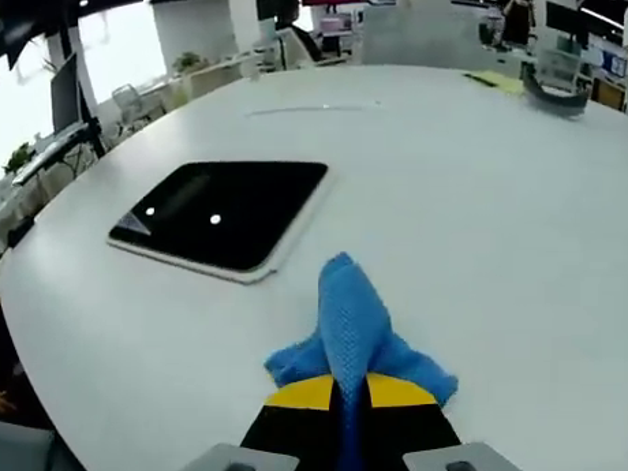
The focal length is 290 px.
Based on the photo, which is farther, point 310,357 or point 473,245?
point 473,245

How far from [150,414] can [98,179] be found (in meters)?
0.549

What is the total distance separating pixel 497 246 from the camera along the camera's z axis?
18.2cm

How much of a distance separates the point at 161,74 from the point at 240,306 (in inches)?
232.78

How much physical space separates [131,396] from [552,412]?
24.6 centimetres

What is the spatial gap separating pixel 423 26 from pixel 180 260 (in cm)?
114.1

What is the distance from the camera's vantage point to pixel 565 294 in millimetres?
137

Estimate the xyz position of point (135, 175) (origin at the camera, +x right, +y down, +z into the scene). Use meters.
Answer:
(-0.311, -0.106, 0.424)

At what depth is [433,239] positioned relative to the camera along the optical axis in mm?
200

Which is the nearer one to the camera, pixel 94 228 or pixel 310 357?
pixel 310 357

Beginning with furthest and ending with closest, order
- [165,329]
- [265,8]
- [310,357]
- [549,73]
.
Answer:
[265,8] → [549,73] → [165,329] → [310,357]

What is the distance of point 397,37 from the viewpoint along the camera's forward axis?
0.882 m

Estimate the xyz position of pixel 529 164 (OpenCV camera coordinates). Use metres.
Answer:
(0.254, -0.089, 0.267)

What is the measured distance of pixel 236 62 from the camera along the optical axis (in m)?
3.286

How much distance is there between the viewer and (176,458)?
4.18 inches

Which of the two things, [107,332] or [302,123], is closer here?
[107,332]

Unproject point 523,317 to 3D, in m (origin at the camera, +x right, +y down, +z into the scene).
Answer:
(0.126, 0.049, 0.135)

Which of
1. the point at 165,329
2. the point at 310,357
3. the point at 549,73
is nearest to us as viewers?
the point at 310,357

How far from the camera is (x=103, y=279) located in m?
0.229

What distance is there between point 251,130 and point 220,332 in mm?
379

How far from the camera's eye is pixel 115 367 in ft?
0.500

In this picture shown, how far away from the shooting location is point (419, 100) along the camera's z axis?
0.486 m

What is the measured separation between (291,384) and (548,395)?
0.134m
